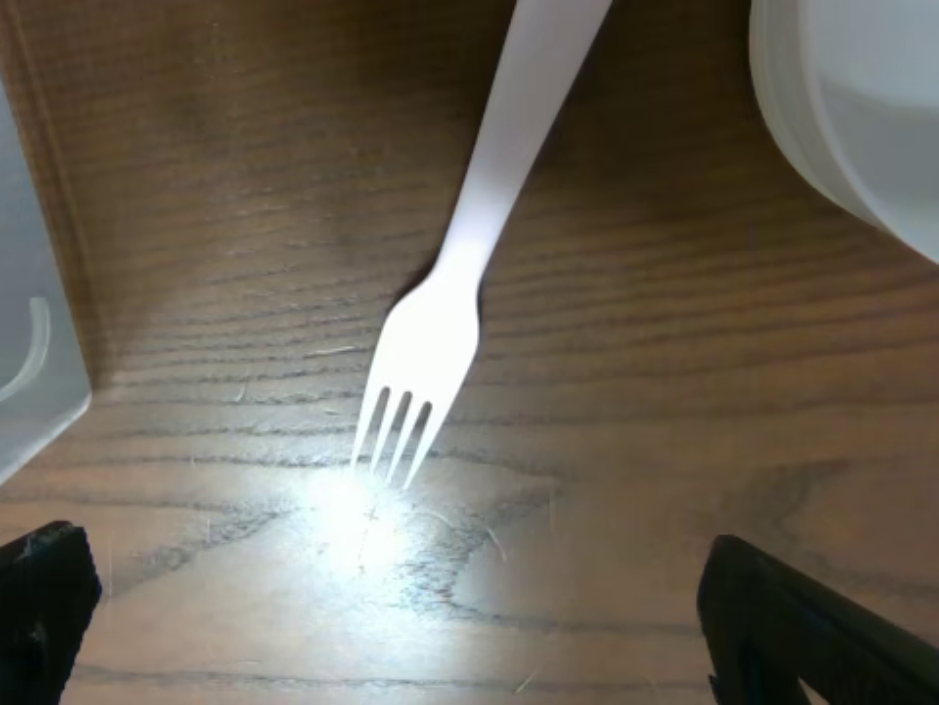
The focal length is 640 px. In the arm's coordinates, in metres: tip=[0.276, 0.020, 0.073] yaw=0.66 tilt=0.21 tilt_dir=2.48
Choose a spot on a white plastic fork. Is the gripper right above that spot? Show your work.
White plastic fork: at (452, 294)
Spot straight below the gripper: (404, 405)
Error right in the picture ~ 0.012 m
Error up in the picture ~ 0.032 m
Picture right, in the arm's axes = (cos(yaw), sin(yaw)) = (cos(0.66), sin(0.66)) = (0.790, 0.613)
Picture up, in the arm's axes = (-sin(yaw), cos(yaw)) = (-0.613, 0.790)
Move = error right * picture right + error up * picture up = 0.012 * (0.790, 0.613) + 0.032 * (-0.613, 0.790) = (-0.010, 0.033) m
Target = tip + move = (0.276, 0.020) + (-0.010, 0.033) = (0.266, 0.053) m
Length of the move = sqrt((-0.010)**2 + 0.033**2) = 0.034 m
Lined up (within 0.02 m)? 0.034 >= 0.02, so no
